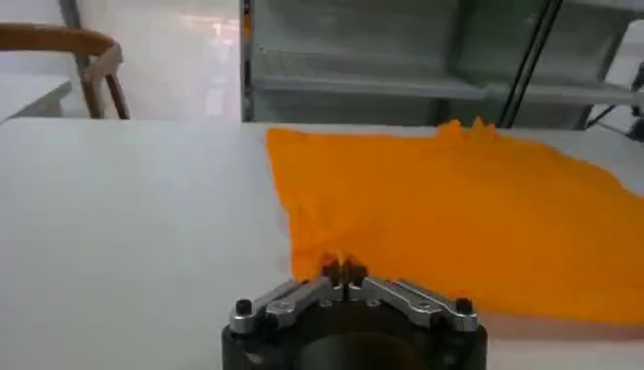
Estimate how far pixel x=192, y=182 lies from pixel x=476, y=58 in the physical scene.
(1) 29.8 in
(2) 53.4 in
(2) 53.4 in
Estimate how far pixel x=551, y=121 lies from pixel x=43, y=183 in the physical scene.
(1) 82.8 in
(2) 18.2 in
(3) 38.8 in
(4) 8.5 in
(1) 82.8 in
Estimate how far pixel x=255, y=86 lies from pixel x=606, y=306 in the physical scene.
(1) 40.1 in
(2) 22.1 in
(1) 40.1 in
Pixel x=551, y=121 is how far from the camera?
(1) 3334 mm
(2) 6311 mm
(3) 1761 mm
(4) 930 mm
(3) 1761 mm
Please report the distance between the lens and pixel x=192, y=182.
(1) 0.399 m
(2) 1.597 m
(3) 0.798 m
(1) 0.399 m
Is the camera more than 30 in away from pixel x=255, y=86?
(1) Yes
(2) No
(1) Yes
